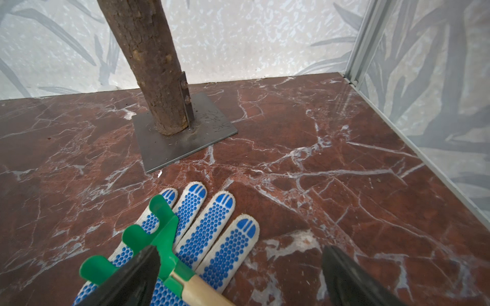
- Forward distance along the approach axis, fingertips to the glove at (212, 225)?
- 6.5 centimeters
- quick check: the glove at (212, 225) left or right of the tool tip
- left
